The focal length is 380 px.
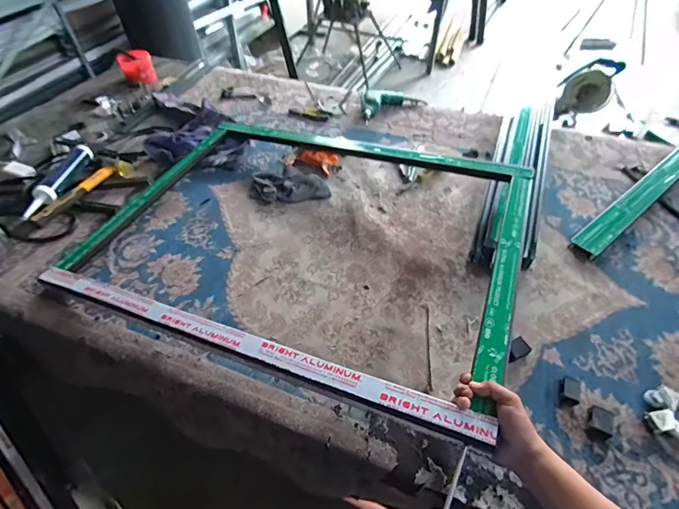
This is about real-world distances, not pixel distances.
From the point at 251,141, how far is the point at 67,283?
665 millimetres

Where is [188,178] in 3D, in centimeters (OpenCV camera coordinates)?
(-43.7, -22.1, 110.0)

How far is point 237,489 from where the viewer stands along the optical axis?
3.955ft

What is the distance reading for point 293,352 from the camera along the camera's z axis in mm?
610

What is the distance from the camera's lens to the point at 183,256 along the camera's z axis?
91.9 centimetres

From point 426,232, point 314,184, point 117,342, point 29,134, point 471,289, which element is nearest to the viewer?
point 117,342

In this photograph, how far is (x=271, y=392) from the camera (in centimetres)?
68.1

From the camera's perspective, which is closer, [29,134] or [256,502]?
[256,502]

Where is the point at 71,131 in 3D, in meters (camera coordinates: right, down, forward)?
(-0.912, -0.417, 1.287)

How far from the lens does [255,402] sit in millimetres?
673

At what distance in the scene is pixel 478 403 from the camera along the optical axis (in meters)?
0.523

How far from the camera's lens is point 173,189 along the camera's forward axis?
107.7cm

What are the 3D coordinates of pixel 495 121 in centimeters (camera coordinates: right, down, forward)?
(54.8, -46.7, 133.0)

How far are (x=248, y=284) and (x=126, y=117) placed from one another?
3.237 feet

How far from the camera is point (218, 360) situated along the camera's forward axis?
718 mm

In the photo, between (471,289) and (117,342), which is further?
(471,289)

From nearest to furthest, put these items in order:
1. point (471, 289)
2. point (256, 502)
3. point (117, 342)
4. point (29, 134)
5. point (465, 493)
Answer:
1. point (465, 493)
2. point (117, 342)
3. point (471, 289)
4. point (256, 502)
5. point (29, 134)

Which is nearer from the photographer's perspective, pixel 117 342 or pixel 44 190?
pixel 117 342

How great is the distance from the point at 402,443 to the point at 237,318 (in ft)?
1.331

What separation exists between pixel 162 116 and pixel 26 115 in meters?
0.487

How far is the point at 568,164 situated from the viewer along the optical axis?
119.4cm

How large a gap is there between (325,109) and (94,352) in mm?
1068

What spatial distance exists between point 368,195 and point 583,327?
60.8 centimetres
